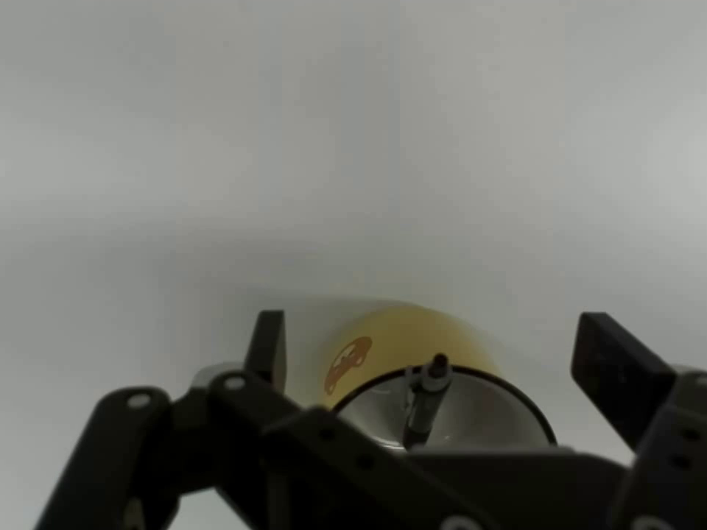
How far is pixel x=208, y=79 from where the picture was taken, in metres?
Looks like 0.239 m.
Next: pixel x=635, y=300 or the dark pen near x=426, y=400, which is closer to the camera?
Pretty sure it's the dark pen near x=426, y=400.
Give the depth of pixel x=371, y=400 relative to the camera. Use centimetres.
Close to 27.6 cm.
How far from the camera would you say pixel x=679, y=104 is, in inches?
It's about 9.8 in away.
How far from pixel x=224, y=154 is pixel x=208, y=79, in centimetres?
Close to 3.4 cm.
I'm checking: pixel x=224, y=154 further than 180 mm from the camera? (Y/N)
Y
